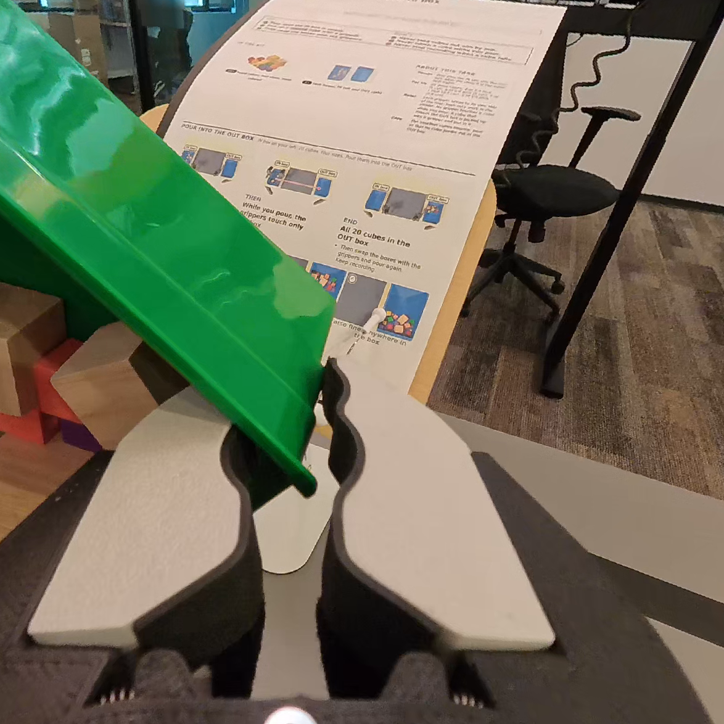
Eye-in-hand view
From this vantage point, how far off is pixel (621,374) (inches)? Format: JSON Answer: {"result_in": 84.3}
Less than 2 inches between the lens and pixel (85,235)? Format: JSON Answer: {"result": false}
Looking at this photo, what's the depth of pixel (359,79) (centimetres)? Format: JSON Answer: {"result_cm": 44.9}
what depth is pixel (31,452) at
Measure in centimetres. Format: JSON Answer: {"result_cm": 19.7}
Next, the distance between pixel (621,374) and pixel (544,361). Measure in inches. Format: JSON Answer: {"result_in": 11.7}
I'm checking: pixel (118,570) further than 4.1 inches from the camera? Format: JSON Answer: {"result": false}
